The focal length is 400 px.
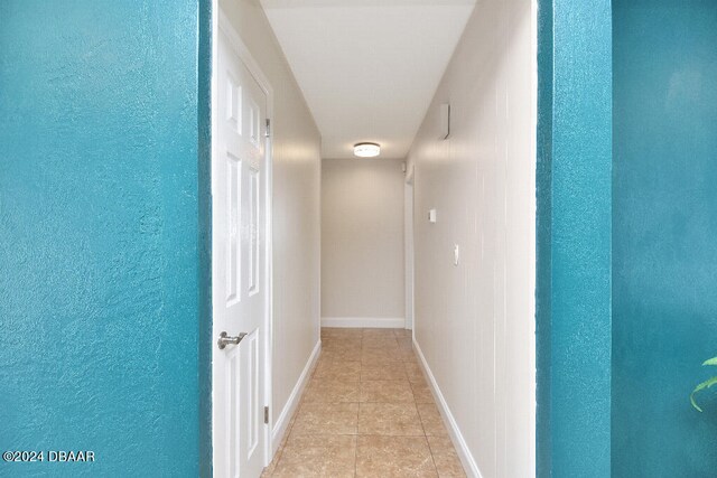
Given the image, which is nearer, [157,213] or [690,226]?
[157,213]

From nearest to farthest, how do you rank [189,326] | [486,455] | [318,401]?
[189,326]
[486,455]
[318,401]

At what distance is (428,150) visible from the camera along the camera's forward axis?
351 cm

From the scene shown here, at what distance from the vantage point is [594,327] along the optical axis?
106 centimetres

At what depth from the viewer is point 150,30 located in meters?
1.07

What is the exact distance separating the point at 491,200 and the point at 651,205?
548 millimetres

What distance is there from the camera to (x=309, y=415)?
2775 mm

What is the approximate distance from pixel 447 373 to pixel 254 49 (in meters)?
2.22

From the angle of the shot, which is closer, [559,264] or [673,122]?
[559,264]

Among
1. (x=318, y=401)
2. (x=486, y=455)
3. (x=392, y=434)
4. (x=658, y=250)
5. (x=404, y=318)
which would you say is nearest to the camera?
(x=658, y=250)

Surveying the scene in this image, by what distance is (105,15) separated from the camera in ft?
3.53

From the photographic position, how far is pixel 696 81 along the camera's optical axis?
4.39ft

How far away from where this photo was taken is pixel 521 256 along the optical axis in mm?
1336

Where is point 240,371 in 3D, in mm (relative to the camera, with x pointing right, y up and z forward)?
(-502, -562, 1699)

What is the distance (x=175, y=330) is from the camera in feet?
3.44

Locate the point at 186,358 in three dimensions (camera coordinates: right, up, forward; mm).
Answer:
(-451, -314, 1049)

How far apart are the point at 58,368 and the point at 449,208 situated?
211 cm

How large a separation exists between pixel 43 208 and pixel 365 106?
2.77m

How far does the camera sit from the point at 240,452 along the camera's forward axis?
1.69 metres

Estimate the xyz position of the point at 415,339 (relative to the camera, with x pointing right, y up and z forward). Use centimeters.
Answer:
(63, -112, 443)

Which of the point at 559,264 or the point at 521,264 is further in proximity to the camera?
the point at 521,264

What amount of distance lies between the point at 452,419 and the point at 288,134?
211cm

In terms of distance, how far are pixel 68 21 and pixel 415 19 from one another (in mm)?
1583
